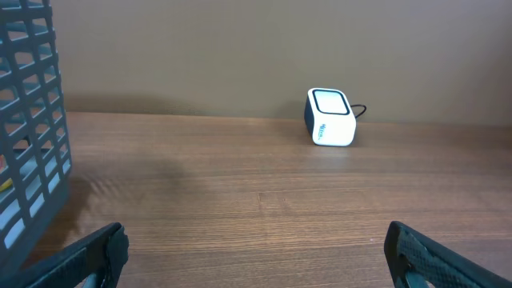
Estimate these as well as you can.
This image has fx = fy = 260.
How wide must the gripper open to fit around the small white box? about 10.6 cm
How far apart, point to point, are the basket seen at (34,142) and the small white box seen at (330,118)? about 45.7 cm
